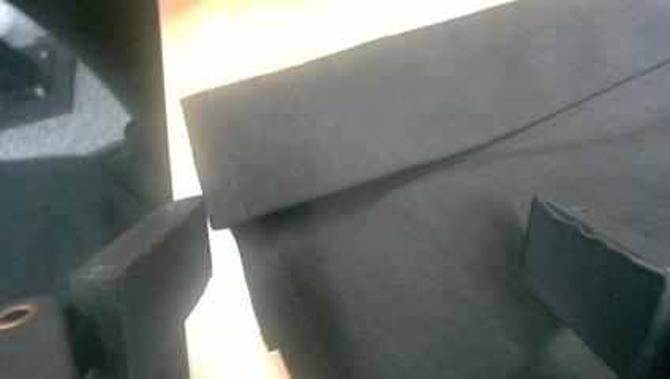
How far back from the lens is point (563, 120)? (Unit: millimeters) Close to 147 millimeters.
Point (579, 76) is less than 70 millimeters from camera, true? No
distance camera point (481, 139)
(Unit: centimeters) Looks like 13.9 centimeters.
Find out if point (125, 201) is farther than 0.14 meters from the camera Yes
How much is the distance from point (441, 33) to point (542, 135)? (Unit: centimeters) Estimated: 6.7 centimeters.
